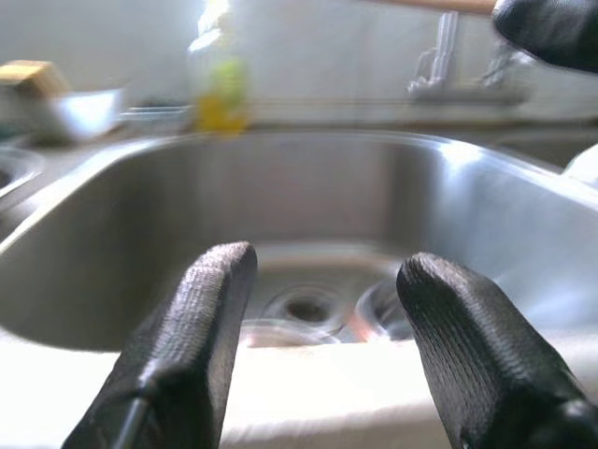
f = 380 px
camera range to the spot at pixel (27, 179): 13.4 in
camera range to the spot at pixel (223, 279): 2.9 in
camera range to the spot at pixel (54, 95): 17.6 in
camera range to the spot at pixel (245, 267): 3.7 in
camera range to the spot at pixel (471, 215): 18.7 in
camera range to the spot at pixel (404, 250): 22.4 in
